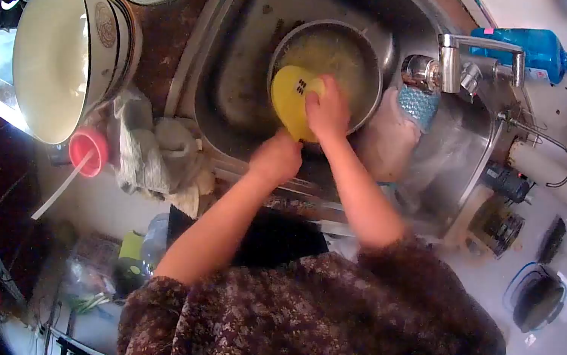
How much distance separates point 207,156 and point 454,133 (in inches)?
24.60

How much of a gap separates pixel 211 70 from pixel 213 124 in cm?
10.7

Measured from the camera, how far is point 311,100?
36.2cm

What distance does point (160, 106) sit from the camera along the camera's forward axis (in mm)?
266

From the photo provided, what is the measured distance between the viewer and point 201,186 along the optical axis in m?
0.316

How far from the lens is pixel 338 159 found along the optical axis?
1.149ft

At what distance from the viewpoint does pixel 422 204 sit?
1.924 ft

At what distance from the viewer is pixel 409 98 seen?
0.376 metres

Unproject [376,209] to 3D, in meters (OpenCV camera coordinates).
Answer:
(0.138, 0.050, 0.327)

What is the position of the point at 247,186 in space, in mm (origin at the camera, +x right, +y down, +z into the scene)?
(-44, 11, 285)

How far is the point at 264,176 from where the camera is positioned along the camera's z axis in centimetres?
29.6

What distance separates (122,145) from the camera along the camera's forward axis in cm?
23.7

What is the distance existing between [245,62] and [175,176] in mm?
272

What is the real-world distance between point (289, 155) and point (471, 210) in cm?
59.6

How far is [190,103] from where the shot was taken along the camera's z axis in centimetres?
28.2

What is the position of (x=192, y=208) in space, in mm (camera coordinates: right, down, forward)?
(-132, 47, 316)

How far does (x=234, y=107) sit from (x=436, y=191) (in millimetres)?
584
